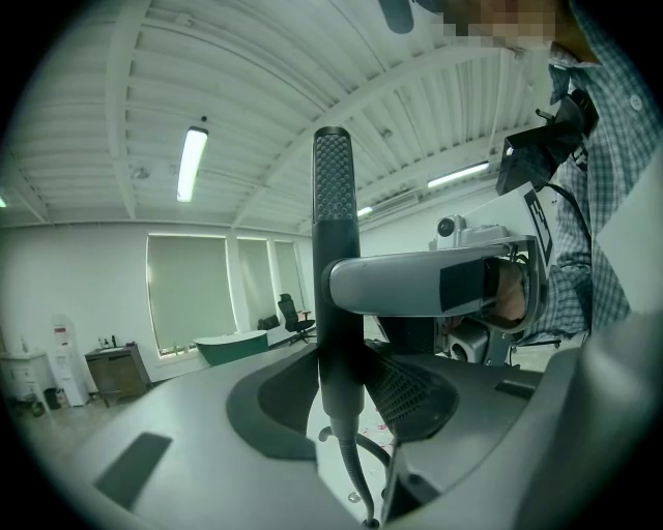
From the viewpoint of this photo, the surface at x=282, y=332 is 3.554 m away.
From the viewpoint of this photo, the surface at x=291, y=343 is 3.406 m away.
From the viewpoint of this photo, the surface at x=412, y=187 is 3.168 m away.
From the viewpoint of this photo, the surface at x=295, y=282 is 4.345 m away.
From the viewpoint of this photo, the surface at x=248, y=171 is 1.961 m away.
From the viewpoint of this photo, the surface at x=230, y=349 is 2.047 m away.
